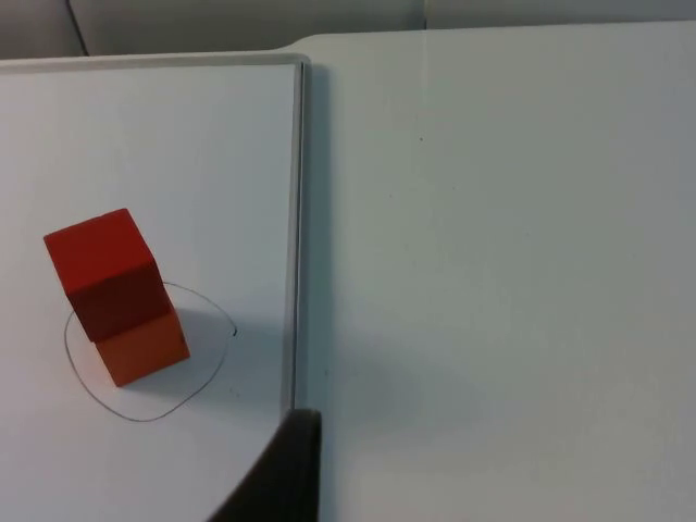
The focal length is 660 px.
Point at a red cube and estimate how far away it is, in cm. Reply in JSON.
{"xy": [104, 265], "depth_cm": 37.0}
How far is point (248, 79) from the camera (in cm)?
66.3
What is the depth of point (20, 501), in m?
0.390
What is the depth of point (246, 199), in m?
0.551
